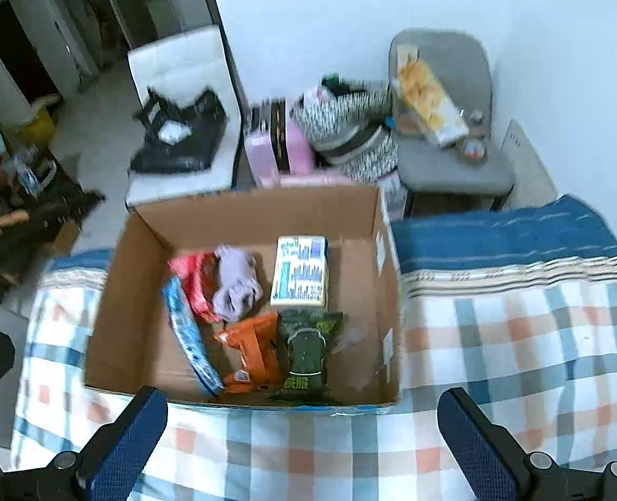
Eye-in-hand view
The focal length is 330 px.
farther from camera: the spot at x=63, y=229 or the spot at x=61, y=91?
the spot at x=61, y=91
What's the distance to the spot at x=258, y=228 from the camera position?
44.5 centimetres
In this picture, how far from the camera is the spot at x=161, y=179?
107.3 centimetres
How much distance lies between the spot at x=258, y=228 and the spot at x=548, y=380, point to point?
43.5 centimetres
